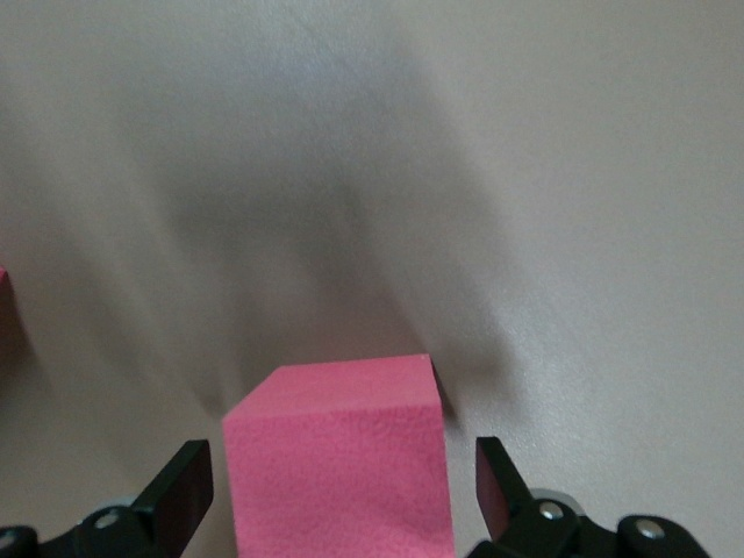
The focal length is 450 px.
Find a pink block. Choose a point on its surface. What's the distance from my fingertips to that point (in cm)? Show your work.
Where the fingertips would meet: at (344, 444), depth: about 16.4 cm
Pink block: at (337, 464), depth: about 11.8 cm
Forward = object depth - fingertip depth = 11.8 - 16.4 = -4.6 cm
Right of the fingertips: about 0.1 cm
Down from the fingertips: about -1.1 cm
Distance = sqrt(forward^2 + right^2 + down^2) = sqrt((-4.6)^2 + 0.1^2 + (-1.1)^2) = 4.7 cm
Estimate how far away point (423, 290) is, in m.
0.174
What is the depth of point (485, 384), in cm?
17.4
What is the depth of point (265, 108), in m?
0.176
